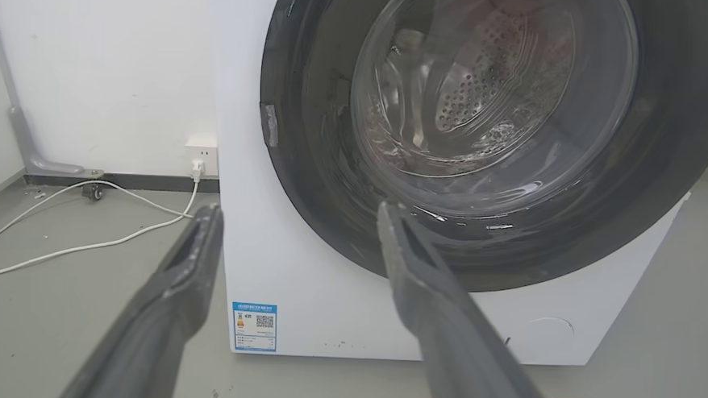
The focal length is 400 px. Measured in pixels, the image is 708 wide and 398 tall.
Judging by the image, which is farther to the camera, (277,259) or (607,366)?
(607,366)

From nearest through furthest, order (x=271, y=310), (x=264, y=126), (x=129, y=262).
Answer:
(x=264, y=126) < (x=271, y=310) < (x=129, y=262)

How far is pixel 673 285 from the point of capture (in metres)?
0.993

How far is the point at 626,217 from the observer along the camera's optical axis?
0.503 m

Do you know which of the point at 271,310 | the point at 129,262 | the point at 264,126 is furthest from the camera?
the point at 129,262

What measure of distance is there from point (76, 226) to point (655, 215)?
1206 millimetres

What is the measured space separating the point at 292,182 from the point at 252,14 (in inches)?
7.37

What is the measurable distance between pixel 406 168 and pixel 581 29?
0.244m

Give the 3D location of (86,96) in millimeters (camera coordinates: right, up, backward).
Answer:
(-740, 286, -1014)

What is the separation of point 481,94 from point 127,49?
0.914 metres

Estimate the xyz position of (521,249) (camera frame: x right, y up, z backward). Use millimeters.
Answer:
(214, -64, -535)

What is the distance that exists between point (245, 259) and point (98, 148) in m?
0.843

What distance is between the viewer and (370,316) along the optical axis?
63.6 centimetres

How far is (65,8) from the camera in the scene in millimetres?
893

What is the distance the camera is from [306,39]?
0.394 metres

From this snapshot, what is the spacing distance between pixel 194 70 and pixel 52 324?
68.1 cm

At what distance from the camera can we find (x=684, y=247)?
1132 millimetres

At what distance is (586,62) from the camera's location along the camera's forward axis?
46.5 cm

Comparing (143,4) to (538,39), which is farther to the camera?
(143,4)

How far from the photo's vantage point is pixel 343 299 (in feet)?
2.009

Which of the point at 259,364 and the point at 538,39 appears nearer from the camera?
the point at 538,39

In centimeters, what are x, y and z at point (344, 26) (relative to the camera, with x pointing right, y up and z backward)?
(-1.0, 17.7, -40.0)

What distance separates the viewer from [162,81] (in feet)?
3.332
